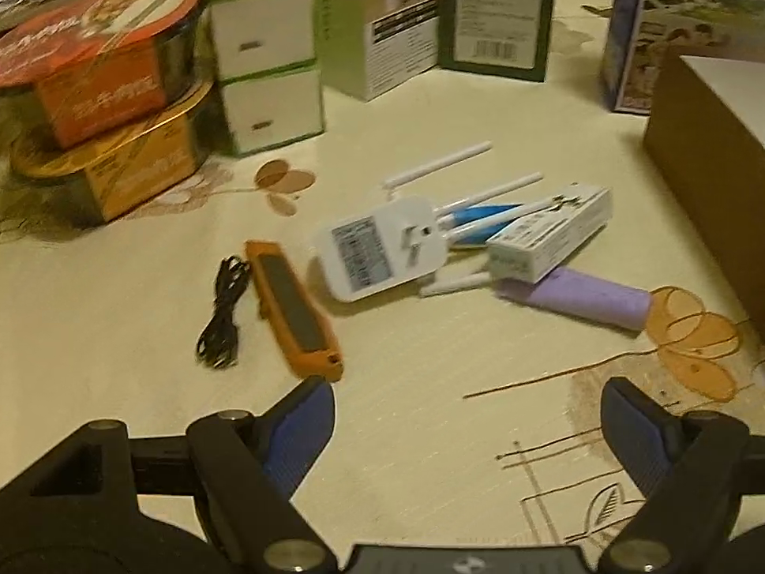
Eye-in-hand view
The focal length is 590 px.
If every pixel's x is replaced by image width minus x, does the white plug adapter then sit to the left or right of the purple tube?
[1] right
[2] left
-> [1]
Which side edge of the image is the purple tube not close to, left or right?
[1] right
[2] left
-> [2]
